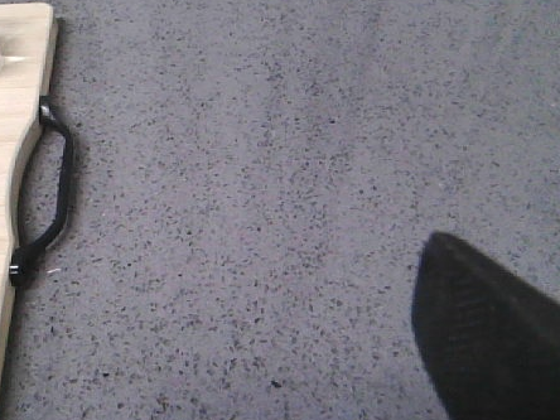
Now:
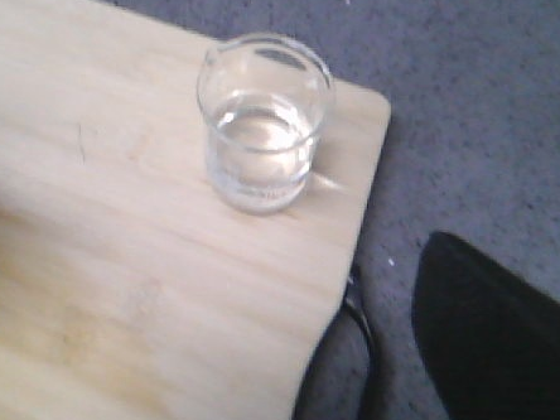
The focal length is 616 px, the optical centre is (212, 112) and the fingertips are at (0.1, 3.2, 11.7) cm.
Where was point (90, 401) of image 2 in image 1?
out of view
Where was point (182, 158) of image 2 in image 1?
out of view
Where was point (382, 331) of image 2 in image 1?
[76, 130]
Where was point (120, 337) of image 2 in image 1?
out of view
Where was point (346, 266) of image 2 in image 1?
[35, 96]
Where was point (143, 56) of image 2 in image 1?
out of view
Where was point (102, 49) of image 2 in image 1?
out of view
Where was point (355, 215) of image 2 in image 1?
[36, 69]
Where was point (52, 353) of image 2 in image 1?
out of view
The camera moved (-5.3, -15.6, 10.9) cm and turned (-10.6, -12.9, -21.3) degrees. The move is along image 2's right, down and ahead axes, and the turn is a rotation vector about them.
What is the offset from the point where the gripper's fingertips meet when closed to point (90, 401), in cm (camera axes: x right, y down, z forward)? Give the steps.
In image 1: out of view, so can't triangulate
Depth ≈ 21.8 cm
Right of the camera = (x - centre x) × depth / focal length = (90 - 212) × 21.8 / 616 = -4.3 cm
Down from the camera = (y - centre y) × depth / focal length = (401 - 112) × 21.8 / 616 = 10.2 cm
Offset = (right, down, depth) - fingertips = (-4.3, 10.2, 21.8) - (0.1, 3.2, 11.7) = (-4.4, 7.0, 10.1) cm
Would closing now pinch that exact spot? no
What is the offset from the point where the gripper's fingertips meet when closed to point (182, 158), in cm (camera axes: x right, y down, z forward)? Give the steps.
In image 1: out of view, so can't triangulate
Depth ≈ 26.8 cm
Right of the camera = (x - centre x) × depth / focal length = (182 - 212) × 26.8 / 616 = -1.3 cm
Down from the camera = (y - centre y) × depth / focal length = (158 - 112) × 26.8 / 616 = 2.0 cm
Offset = (right, down, depth) - fingertips = (-1.3, 2.0, 26.8) - (0.1, 3.2, 11.7) = (-1.4, -1.2, 15.1) cm
Would closing now pinch that exact spot? no
